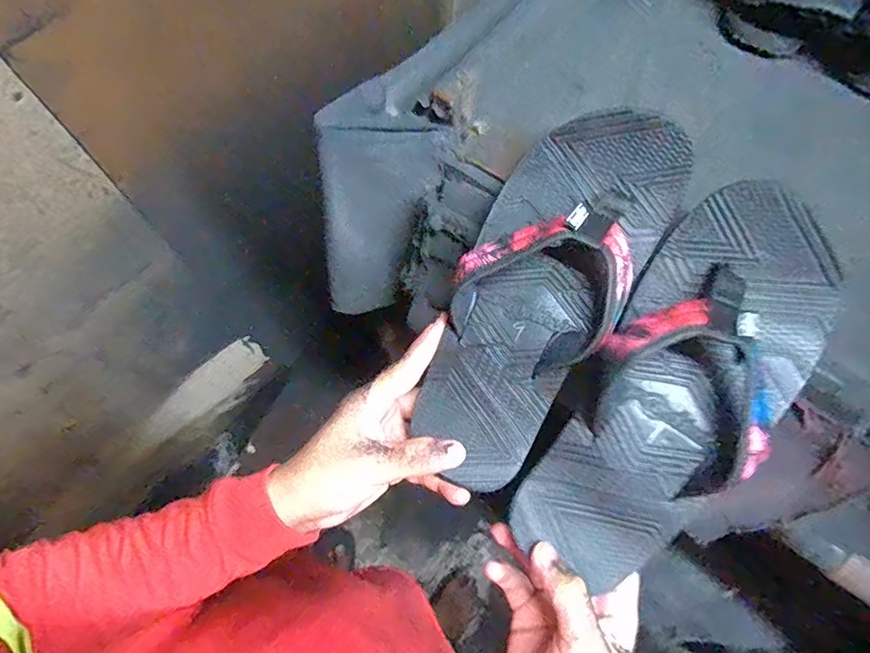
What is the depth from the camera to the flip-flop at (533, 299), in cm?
33.3
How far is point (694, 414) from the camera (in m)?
0.272
